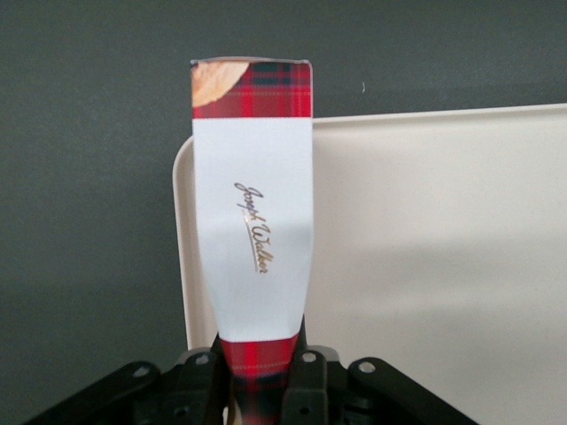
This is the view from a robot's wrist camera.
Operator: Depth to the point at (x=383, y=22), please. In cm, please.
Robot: approx. 22.1 cm
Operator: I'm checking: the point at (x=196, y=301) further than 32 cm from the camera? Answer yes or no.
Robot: no
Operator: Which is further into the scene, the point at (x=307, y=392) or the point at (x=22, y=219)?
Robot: the point at (x=22, y=219)
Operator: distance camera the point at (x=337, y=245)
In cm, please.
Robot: approx. 22.6 cm
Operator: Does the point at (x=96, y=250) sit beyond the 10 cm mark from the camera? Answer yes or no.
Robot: yes
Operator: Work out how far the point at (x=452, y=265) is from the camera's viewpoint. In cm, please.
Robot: approx. 23.0 cm
